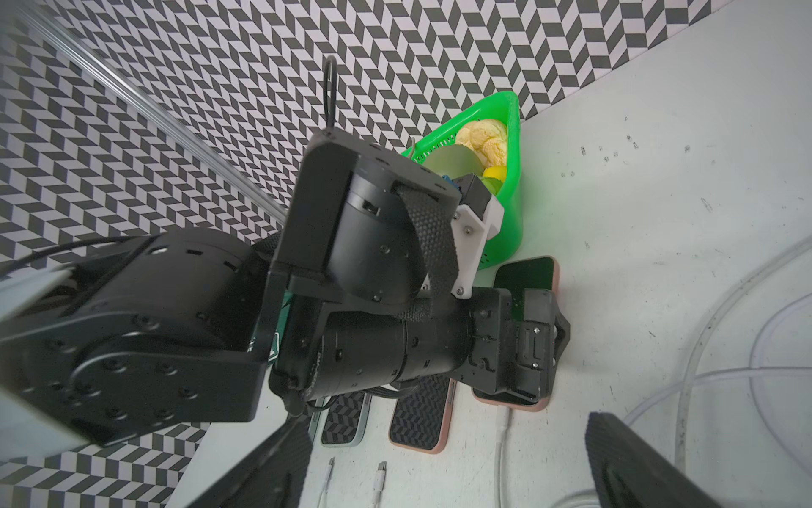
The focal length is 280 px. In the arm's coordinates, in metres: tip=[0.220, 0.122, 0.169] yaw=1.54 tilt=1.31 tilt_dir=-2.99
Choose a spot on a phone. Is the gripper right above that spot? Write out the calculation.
Phone: pixel (421, 417)
Spot straight below the gripper: (567, 498)
Offset right in the picture ≈ -0.116 m
Offset up in the picture ≈ 0.067 m
Picture right, in the arm's axes = (cos(yaw), sin(yaw)) = (cos(1.54), sin(1.54)) = (0.031, 1.000)
Picture up, in the arm's axes = (-sin(yaw), cos(yaw)) = (-1.000, 0.031)
Move = offset right × picture right + offset up × picture up = -0.116 × (0.031, 1.000) + 0.067 × (-1.000, 0.031) = (-0.071, -0.114) m
New position = tip + move = (0.220, 0.122) + (-0.071, -0.114) = (0.149, 0.008) m
Length of the move = √((-0.071)² + (-0.114)²) = 0.134 m
Lined up (within 0.02 m)? 0.134 ≥ 0.02, so no
